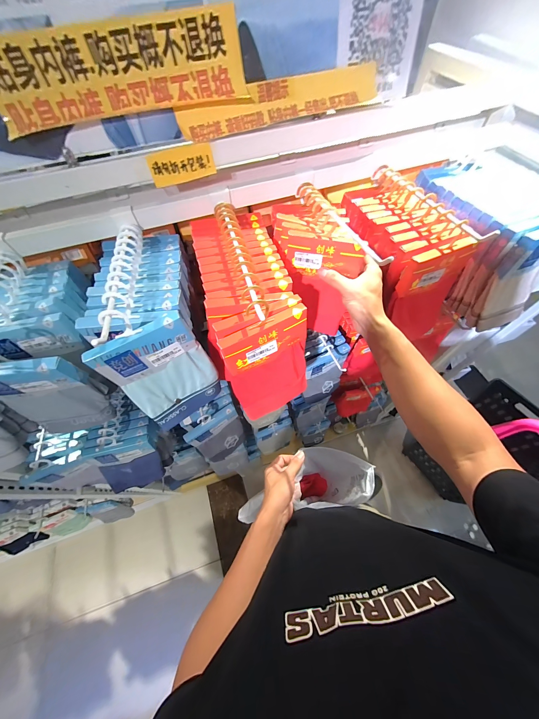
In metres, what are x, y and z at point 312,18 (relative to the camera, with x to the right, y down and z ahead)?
(0.054, -0.433, 0.318)

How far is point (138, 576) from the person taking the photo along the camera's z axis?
1.352m

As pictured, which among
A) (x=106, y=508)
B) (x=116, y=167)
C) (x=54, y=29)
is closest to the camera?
(x=54, y=29)

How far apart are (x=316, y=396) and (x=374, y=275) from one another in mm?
401

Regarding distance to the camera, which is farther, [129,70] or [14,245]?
[14,245]

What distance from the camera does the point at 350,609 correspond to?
0.745 feet

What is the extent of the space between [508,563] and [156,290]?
474 millimetres

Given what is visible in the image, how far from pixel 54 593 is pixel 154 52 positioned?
2182mm

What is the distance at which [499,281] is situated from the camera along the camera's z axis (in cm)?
41.4

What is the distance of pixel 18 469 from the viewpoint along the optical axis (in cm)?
52.0

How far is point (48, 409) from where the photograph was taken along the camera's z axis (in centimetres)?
38.5

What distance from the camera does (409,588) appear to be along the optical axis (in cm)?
23.4

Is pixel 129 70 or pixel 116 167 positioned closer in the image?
pixel 129 70

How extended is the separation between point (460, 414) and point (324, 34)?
1.772 feet

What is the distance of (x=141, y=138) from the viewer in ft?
1.136

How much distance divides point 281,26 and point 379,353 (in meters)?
0.447

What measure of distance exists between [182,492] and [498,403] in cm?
177.4

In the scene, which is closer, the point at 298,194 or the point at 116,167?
the point at 298,194

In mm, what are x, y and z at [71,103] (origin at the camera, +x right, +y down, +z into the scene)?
(-241, -311, 304)

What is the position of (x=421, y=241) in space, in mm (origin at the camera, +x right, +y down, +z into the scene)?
(228, -178, 375)

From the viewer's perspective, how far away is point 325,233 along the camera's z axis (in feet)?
1.283

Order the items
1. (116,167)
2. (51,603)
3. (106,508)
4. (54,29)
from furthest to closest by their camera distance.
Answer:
(51,603) → (106,508) → (116,167) → (54,29)

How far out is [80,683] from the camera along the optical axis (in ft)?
4.140
